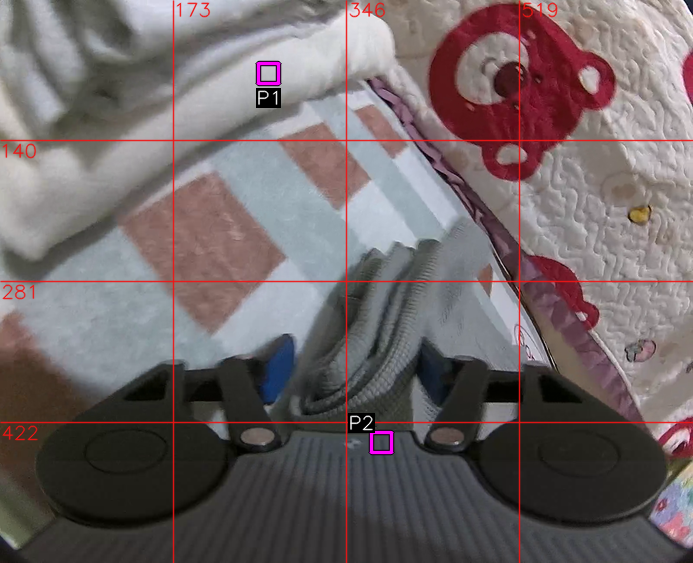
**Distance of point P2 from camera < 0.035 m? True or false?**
False

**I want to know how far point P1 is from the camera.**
0.149 m

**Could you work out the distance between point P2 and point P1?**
0.174 m

